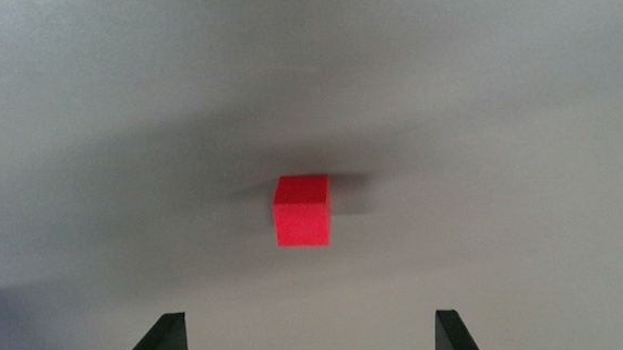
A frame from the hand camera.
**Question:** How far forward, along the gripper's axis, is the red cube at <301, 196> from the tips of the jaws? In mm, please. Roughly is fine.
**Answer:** Approx. 118 millimetres.

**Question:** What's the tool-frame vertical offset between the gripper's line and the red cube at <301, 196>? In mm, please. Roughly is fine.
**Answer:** 26 millimetres up in the wrist view.

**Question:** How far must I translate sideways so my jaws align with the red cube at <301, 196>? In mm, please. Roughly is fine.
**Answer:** From here, 13 millimetres left.

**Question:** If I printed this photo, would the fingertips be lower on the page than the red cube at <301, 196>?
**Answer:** Yes.

